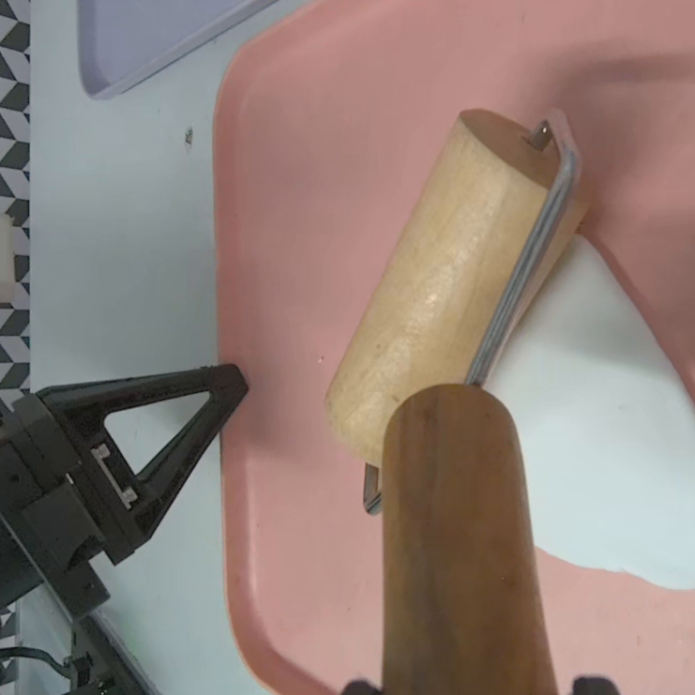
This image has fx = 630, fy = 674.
Query: Which side of the image would the soft white dough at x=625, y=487 move toward on its way to the pale wooden roller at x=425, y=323, the left or the right?
Result: left
Query: If the robot picked up the pale wooden roller, which way would it have to carry it in the image to reach the soft white dough, down or up?
Result: down
Query: Does the pale wooden roller measure more than 0.05 m in width? Yes or no?
Result: no
